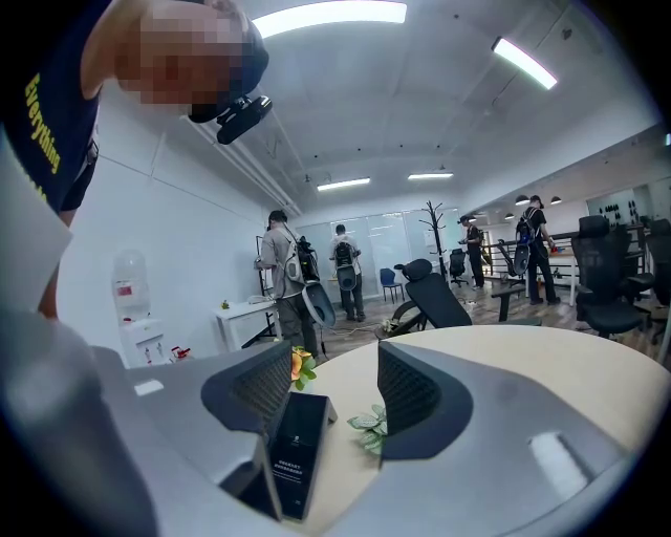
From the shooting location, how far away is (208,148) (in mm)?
1706

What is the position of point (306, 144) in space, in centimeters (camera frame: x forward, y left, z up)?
(292.9, 62.7, 265.1)

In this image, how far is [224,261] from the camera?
6.709 ft

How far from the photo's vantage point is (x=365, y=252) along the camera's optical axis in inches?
179.44

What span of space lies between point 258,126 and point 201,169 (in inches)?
53.13

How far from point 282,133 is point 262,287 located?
293.8 cm

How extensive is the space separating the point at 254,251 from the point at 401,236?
3.88m

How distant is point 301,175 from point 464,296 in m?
4.88

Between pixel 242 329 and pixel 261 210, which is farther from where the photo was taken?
pixel 261 210

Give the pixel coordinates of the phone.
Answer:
(297,451)

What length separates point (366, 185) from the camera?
449.3 centimetres

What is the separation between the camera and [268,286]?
2614mm

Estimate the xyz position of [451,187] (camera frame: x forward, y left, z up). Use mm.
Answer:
(4184, -3770, 2570)

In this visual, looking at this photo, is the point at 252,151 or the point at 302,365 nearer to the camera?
the point at 302,365

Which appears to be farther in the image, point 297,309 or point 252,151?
point 252,151

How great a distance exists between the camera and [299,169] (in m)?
3.61

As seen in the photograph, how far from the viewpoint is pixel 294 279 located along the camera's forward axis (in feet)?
4.42

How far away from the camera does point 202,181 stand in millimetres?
1679
